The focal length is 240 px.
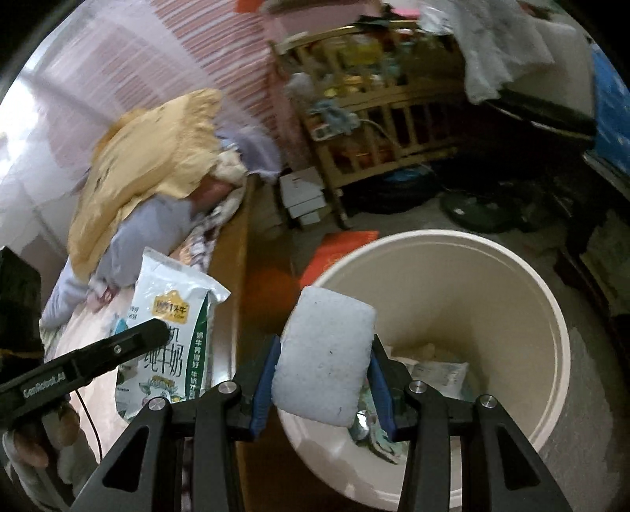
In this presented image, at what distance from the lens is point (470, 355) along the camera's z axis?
0.309 meters

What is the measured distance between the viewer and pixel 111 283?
531 millimetres

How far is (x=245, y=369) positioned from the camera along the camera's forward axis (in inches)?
3.57

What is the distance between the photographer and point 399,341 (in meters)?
0.372

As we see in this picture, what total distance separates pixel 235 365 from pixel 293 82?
83.1cm

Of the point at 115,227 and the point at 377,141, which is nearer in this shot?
the point at 115,227

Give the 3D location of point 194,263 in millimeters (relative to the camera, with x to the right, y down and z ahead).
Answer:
(-208, -27, 374)

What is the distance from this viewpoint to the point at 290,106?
1.121 meters

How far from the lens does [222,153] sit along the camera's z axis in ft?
1.540

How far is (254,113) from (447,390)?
1598 millimetres

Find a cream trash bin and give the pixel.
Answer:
(551, 355)

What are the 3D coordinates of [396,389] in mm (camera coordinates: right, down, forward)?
(29, 40, 79)

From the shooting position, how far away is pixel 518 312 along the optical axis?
0.627 feet

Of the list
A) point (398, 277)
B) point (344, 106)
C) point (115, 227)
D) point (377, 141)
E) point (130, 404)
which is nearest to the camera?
point (130, 404)

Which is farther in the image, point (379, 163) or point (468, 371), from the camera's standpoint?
point (379, 163)

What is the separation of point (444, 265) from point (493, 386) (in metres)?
0.199

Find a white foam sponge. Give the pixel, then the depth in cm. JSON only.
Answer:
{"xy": [325, 357], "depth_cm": 9.7}

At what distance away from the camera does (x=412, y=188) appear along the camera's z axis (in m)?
0.931

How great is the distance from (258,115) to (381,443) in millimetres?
1618
